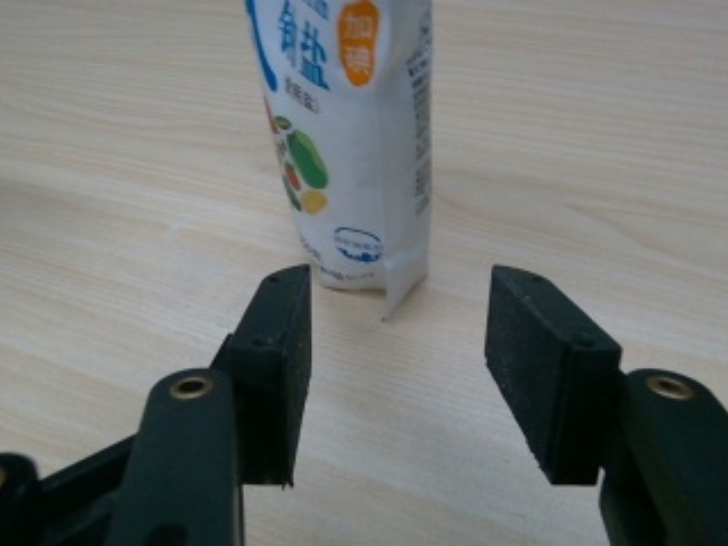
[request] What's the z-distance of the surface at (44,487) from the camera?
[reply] Roughly 2.4 inches.
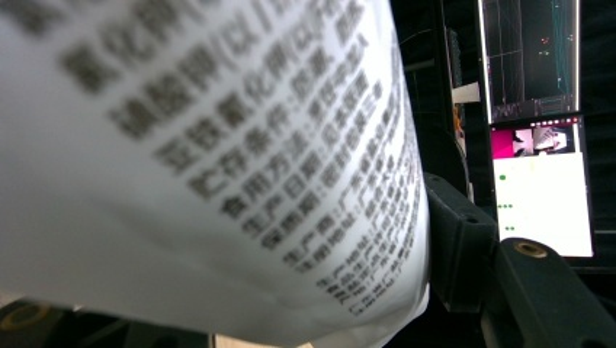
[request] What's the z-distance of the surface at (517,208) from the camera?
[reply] Roughly 60.7 inches.
